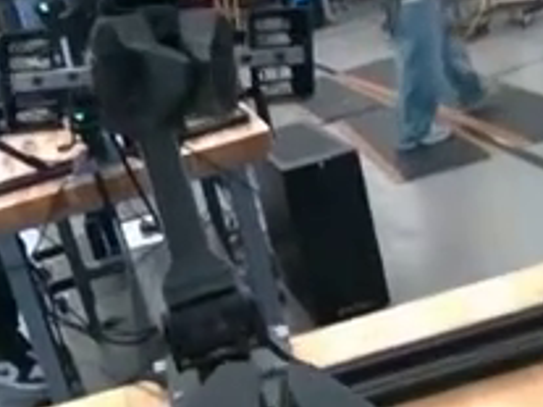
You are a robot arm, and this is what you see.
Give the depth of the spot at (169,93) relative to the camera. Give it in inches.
19 in

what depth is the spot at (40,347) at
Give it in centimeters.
203 cm

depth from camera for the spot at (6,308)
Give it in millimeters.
2184 mm

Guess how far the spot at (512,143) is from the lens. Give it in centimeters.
428 cm

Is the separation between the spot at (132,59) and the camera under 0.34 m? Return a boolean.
false

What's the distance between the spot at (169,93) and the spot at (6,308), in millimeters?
1860 mm

